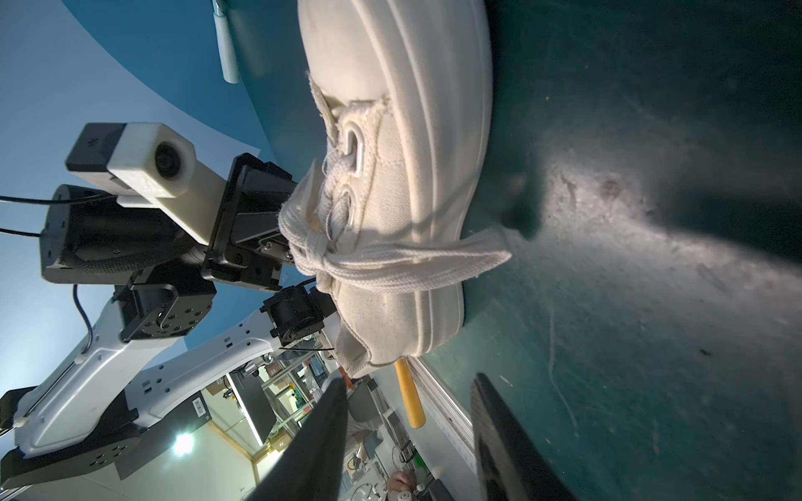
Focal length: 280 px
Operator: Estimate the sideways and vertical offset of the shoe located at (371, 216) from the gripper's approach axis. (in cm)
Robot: 1.3 to the left and 3.3 up
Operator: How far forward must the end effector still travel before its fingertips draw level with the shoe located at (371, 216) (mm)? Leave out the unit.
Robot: 60
